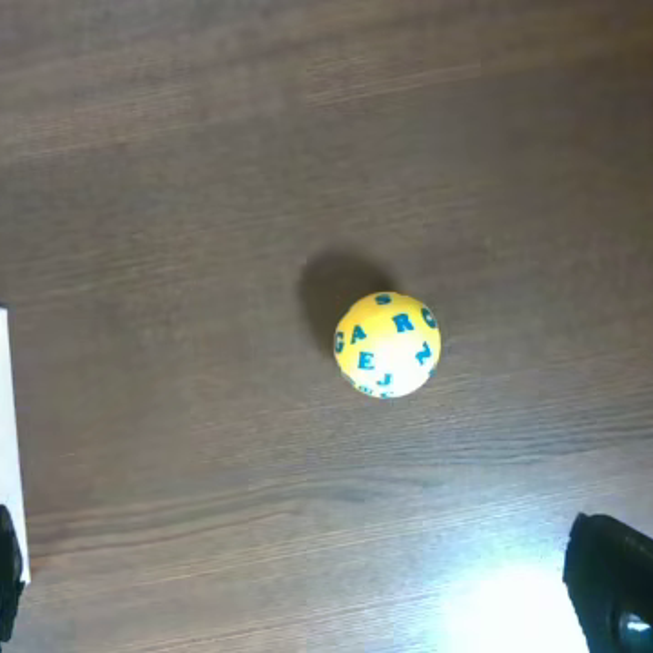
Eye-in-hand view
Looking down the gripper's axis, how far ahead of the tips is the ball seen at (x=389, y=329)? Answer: 242 millimetres forward.
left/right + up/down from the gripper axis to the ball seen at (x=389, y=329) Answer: The gripper should go 50 millimetres to the right and 75 millimetres down.
